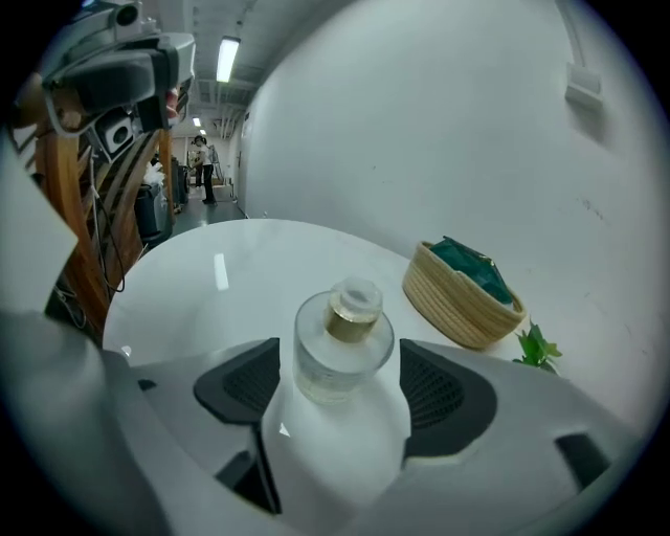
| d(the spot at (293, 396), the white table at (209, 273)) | 21.9 cm. |
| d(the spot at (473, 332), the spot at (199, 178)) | 431.7 cm. |
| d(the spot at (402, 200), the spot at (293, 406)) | 51.5 cm. |
